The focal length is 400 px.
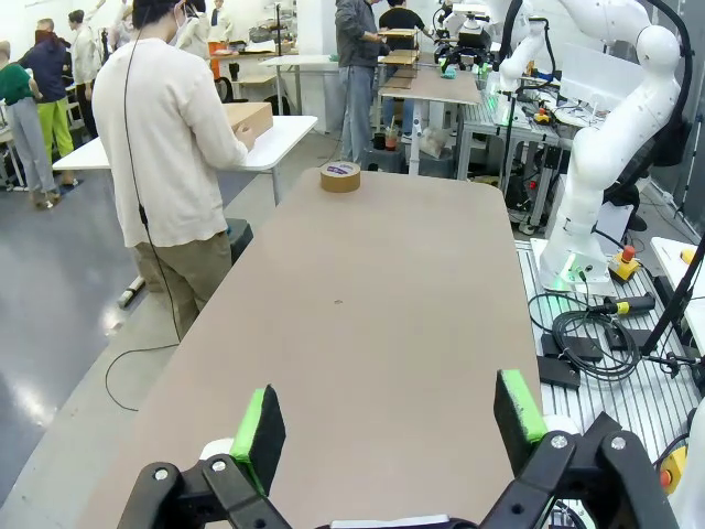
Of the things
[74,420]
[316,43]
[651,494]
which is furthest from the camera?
[316,43]

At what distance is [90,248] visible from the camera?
2.471 meters

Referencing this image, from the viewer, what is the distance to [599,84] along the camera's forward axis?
6.233 ft

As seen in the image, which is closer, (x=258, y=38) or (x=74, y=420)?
(x=74, y=420)

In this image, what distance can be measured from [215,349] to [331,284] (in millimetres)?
253

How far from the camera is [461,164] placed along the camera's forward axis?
2251 mm

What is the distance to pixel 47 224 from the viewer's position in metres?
2.780

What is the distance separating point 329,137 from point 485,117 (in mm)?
2049

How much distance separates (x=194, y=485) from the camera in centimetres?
9.2

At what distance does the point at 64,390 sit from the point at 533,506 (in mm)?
2096

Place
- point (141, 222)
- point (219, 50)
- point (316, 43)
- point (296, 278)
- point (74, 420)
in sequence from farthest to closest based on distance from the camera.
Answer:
point (219, 50) → point (316, 43) → point (74, 420) → point (141, 222) → point (296, 278)

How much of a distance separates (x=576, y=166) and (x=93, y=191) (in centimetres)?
386.7

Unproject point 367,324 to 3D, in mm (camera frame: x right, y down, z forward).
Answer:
(30, 94, 682)

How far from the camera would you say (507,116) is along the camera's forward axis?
2.278 metres

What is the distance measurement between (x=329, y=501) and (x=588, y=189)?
87.3 centimetres

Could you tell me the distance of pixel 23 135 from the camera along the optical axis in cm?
255.8

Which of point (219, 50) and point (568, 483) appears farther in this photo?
point (219, 50)

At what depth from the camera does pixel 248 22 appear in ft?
15.022

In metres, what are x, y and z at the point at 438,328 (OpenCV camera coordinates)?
(0.153, 0.102, 0.672)

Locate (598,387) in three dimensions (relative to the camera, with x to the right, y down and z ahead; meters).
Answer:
(0.533, 0.252, 0.715)

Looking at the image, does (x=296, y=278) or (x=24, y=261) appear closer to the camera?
(x=296, y=278)

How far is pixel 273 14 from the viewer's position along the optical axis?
14.771 feet

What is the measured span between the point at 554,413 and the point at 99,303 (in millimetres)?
2296
